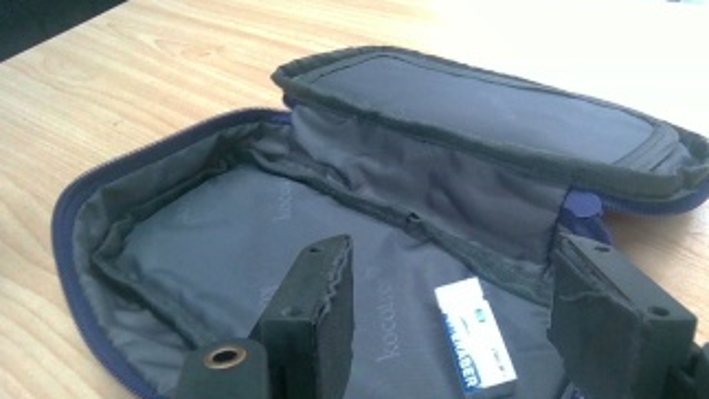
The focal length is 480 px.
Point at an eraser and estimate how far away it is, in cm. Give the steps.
Location: (475, 343)
Edge pixels: (459, 280), (493, 396)
Apparent size = √((493 - 459)² + (396 - 280)²) = 121 px
True size ≈ 4.4 cm
Distance = focal length · true size / apparent size = 480 · 4.4 / 121 = 17.5 cm
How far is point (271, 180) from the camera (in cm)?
24.4
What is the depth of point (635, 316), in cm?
7.1
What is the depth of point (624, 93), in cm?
27.8
